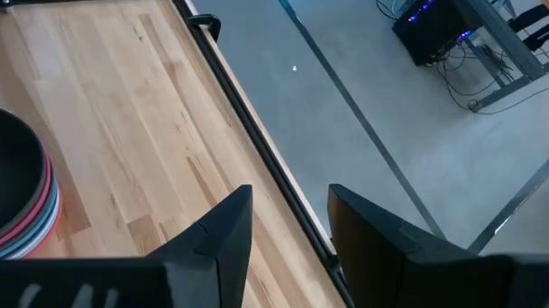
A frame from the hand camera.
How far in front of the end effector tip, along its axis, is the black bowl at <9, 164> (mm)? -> 212 mm.
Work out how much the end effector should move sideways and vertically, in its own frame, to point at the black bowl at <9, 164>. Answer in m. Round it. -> Left by 0.31 m, down by 0.08 m.
